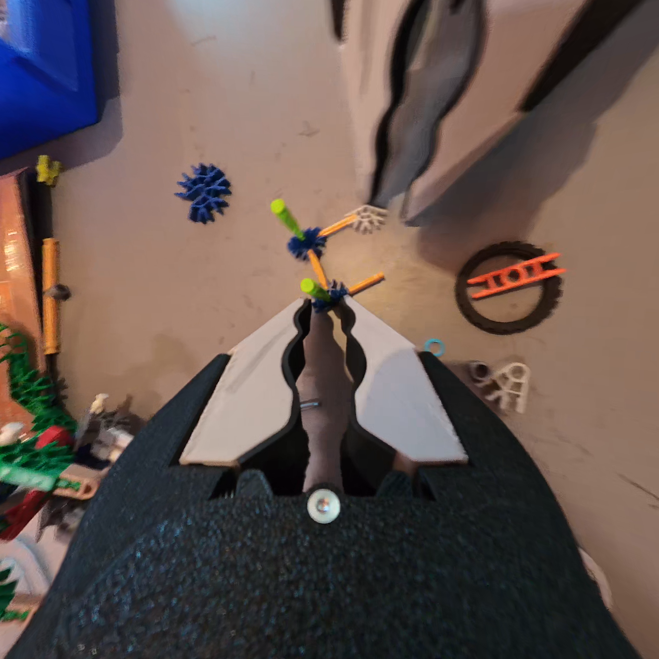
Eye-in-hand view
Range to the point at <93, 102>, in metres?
approx. 0.198 metres
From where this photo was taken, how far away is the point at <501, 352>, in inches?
approx. 5.5 inches
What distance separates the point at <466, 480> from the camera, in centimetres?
approx. 5.9 centimetres
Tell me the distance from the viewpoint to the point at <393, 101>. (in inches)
approx. 4.2 inches
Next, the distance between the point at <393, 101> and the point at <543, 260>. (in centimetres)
approx. 9.4 centimetres
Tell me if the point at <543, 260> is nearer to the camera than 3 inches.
no
